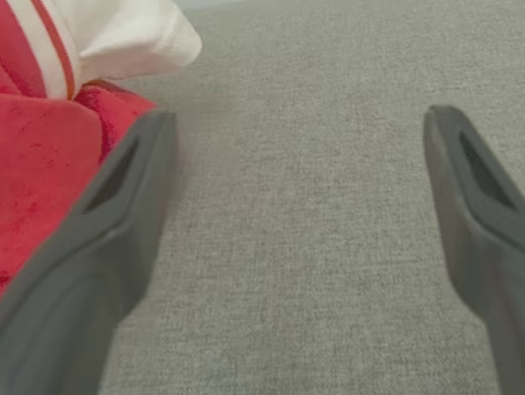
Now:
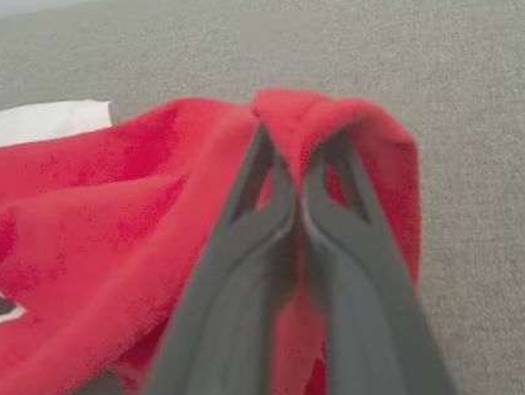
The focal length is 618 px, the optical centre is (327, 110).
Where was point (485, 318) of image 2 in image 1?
[404, 349]
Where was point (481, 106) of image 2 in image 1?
[403, 124]
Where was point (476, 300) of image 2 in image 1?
[394, 328]
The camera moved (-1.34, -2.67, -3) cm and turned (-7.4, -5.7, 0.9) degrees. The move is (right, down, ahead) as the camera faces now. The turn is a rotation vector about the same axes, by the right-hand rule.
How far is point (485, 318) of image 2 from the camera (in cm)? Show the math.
Same point in image 1: (404, 349)
Lens distortion: small
Corrected for the turn = (404, 349) rotated by (7.4, 5.7, -0.9) degrees = (466, 263)
Shift in y = 263 - 318 = -55 px
Pixels from centre = 263 - 110 = 153 px
Depth = (focal length * move down - pixels from centre * move ahead) / shift = (618 * (-2.67) - 153 * (-3)) / (-55) = (-1650.06 - (-459)) / (-55) = -1191.06 / (-55) = 21.7 cm
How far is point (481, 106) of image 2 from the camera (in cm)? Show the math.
Same point in image 1: (403, 124)
Lens distortion: small
Corrected for the turn = (403, 124) rotated by (7.4, 5.7, -0.9) degrees = (467, 42)
Shift in y = 42 - 106 = -64 px
Pixels from centre = 42 - 110 = -68 px
Depth = (focal length * move down - pixels from centre * move ahead) / shift = (618 * (-2.67) - (-68) * (-3)) / (-64) = (-1650.06 - 204) / (-64) = -1854.06 / (-64) = 29.0 cm
